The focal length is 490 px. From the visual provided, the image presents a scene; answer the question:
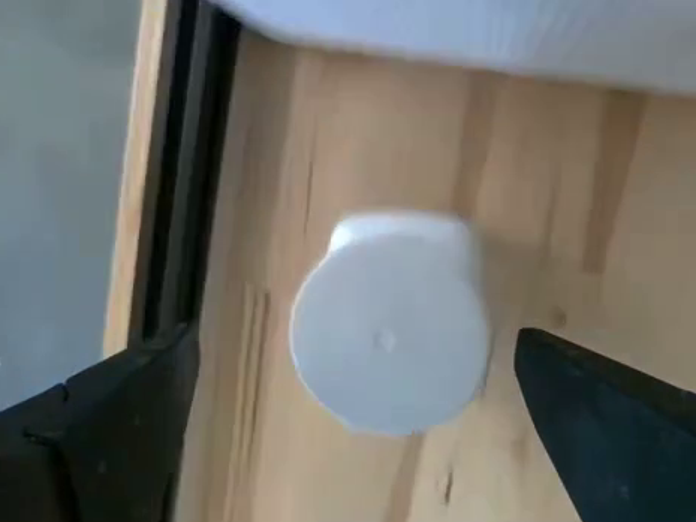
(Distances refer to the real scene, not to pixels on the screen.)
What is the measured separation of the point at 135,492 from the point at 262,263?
0.115m

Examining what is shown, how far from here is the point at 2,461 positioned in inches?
1.87

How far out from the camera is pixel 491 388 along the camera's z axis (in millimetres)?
170

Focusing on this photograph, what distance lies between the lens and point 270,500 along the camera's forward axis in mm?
194

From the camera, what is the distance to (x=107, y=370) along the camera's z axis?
7.7cm

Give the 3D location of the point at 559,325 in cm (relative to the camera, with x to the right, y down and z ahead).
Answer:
(7.0, 2.1, 16.4)

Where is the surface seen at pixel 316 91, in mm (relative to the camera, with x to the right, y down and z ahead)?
(-12, -60, 173)

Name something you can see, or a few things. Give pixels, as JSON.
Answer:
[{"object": "small white-capped bottle", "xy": [389, 343]}]

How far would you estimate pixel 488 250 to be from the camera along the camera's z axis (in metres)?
0.166

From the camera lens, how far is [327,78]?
172mm

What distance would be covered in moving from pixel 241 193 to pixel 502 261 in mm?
98

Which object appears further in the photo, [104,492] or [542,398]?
[542,398]

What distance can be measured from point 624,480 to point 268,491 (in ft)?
0.495

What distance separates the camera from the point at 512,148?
162 mm

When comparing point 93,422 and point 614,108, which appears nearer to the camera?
point 93,422

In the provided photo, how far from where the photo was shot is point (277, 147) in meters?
0.179

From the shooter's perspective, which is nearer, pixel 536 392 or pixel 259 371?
pixel 536 392

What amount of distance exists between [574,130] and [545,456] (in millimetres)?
109
